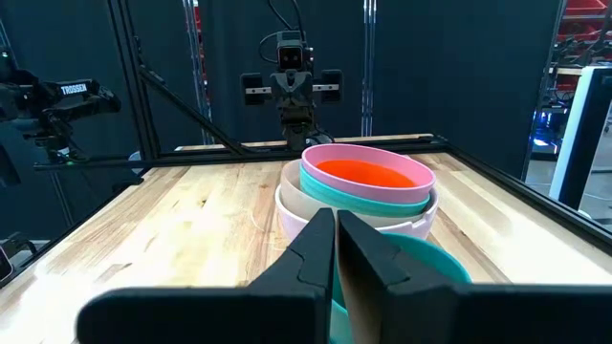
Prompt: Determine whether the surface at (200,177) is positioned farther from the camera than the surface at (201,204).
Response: yes

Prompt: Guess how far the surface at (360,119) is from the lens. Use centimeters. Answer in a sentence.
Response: Along the camera's viewing axis, the surface at (360,119) is 154.7 centimeters out.

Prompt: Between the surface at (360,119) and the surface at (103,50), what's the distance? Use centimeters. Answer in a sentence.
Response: The vector from the surface at (360,119) to the surface at (103,50) has a length of 123.7 centimeters.

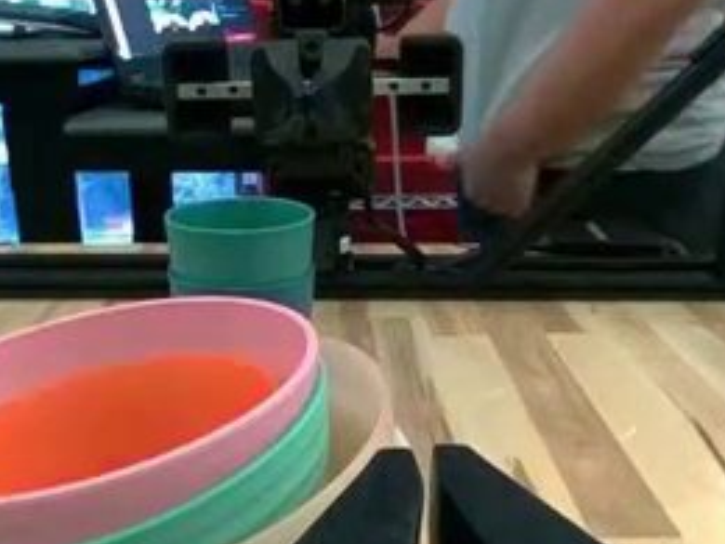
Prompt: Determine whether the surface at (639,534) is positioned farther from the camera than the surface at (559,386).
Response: no

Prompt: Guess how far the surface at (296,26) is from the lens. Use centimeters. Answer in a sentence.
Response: Along the camera's viewing axis, the surface at (296,26) is 58.3 centimeters out.

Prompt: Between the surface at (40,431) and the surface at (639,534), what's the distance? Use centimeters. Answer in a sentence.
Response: The vector from the surface at (40,431) to the surface at (639,534) has a length of 27.7 centimeters.

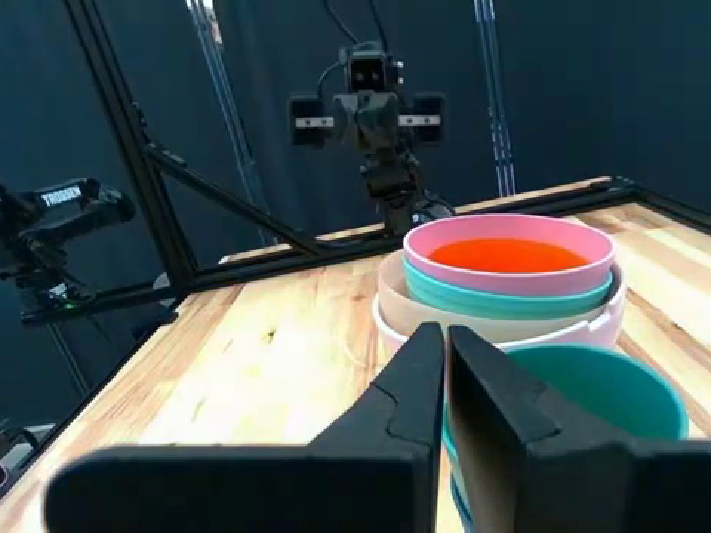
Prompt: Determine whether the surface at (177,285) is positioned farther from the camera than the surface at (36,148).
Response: no

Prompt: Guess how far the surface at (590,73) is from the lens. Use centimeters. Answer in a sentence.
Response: Along the camera's viewing axis, the surface at (590,73) is 137.4 centimeters out.

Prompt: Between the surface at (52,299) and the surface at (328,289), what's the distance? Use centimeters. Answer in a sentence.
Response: The vector from the surface at (52,299) to the surface at (328,289) has a length of 50.4 centimeters.

